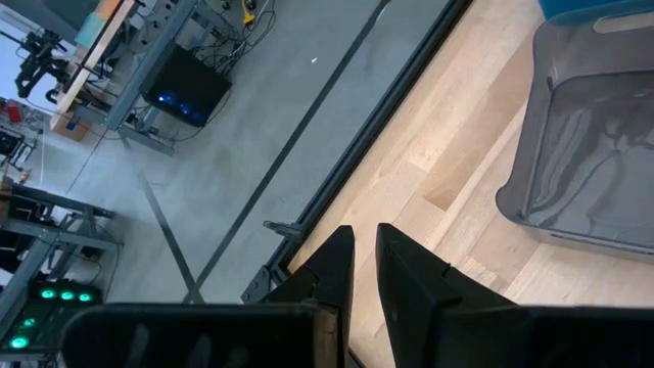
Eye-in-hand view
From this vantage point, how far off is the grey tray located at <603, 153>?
Around 0.30 m.

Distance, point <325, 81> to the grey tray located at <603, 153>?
approx 1.89 m

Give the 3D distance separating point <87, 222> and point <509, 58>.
The distance is about 3.74 m.

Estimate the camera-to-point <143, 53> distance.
It's about 2.56 m away.

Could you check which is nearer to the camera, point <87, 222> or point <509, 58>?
Should be point <509, 58>.

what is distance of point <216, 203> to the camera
Estimated at 2.32 m.

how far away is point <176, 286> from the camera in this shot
The depth is 2.25 m.

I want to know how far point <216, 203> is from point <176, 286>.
About 0.62 m apart.

